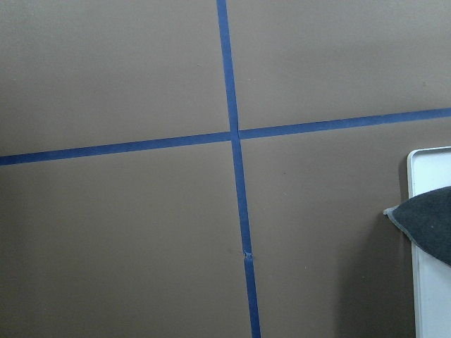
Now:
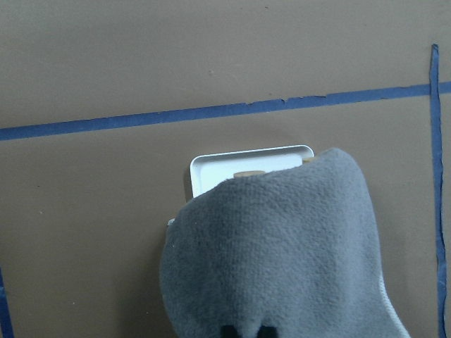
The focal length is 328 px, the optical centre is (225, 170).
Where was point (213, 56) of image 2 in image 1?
[428, 71]
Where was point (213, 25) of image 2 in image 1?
[429, 46]
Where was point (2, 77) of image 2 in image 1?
[262, 88]
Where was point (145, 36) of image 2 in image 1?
[374, 55]
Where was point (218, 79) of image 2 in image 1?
[431, 89]
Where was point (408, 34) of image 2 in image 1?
out of view
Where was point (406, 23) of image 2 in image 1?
out of view
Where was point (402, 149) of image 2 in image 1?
out of view
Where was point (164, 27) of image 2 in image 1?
[390, 48]
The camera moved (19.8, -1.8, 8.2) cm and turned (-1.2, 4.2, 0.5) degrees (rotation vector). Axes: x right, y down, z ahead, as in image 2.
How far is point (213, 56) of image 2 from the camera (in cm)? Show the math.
Same point in image 1: (428, 71)
Lens distortion: small
Without the rotation = (428, 71) rotated by (1.2, -4.2, -0.5) degrees = (396, 66)
Parallax in x = 396 − 213 = 183 px
Pixels from centre = 396 − 225 = 171 px
Depth = (focal length × move right − pixels from centre × move ahead) / parallax = (328 × 19.8 − 171 × 8.2) / 183 = (6494.4 − 1402.2) / 183 = 5092.2 / 183 = 27.8 cm
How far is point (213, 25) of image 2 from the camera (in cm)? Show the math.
Same point in image 1: (429, 46)
Lens distortion: small
Without the rotation = (429, 46) rotated by (1.2, -4.2, -0.5) degrees = (397, 42)
Parallax in x = 397 − 213 = 184 px
Pixels from centre = 397 − 225 = 172 px
Depth = (focal length × move right − pixels from centre × move ahead) / parallax = (328 × 19.8 − 172 × 8.2) / 184 = (6494.4 − 1410.4) / 184 = 5084 / 184 = 27.6 cm
